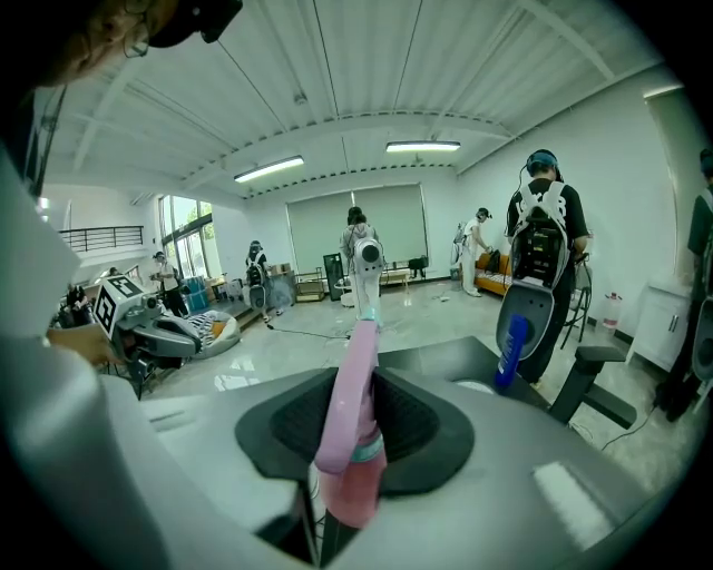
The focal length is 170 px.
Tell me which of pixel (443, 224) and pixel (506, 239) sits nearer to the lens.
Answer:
Pixel (506, 239) sits closer.
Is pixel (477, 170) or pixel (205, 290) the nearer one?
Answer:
That would be pixel (477, 170).
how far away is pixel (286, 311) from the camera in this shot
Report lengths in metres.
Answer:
The camera is 3.6 m from pixel (286, 311).
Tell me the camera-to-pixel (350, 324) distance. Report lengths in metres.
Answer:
It's 2.6 m away.
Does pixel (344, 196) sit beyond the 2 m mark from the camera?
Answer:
yes
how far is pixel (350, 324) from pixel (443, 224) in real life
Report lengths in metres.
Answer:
Roughly 3.6 m.
